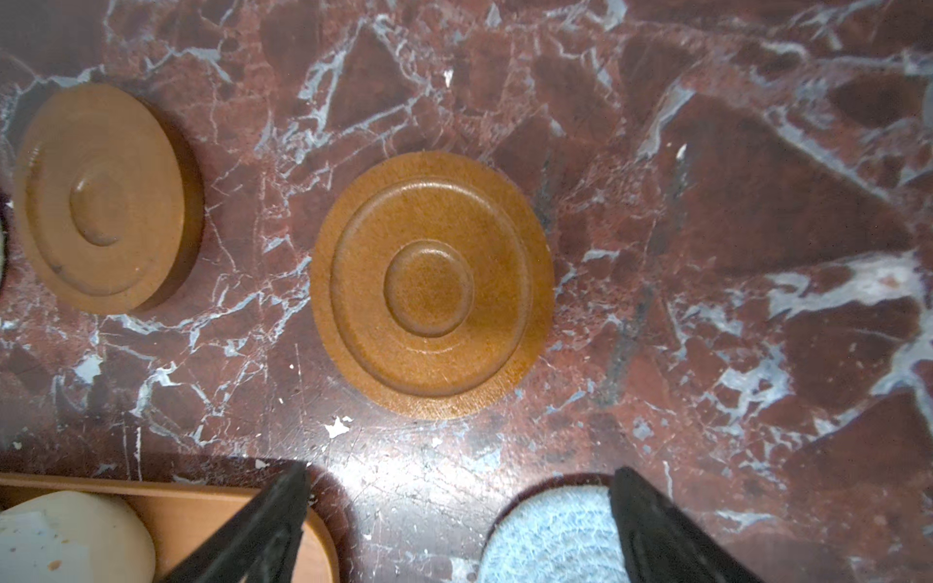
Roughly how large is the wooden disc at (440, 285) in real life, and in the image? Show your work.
Physical size: about 10.7 cm
Opposite edges: (311, 285), (552, 285)
Apparent size = 552 - 311 = 241 px
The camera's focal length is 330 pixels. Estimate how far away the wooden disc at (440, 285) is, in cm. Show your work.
Depth = focal length * physical size / apparent size = 330 * 10.7 / 241 = 14.7 cm
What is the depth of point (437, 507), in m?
0.163
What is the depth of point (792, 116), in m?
0.126
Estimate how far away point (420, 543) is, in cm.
16.5
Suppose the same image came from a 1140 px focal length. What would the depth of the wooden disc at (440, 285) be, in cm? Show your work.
Depth = focal length * physical size / apparent size = 1140 * 10.7 / 241 = 50.6 cm
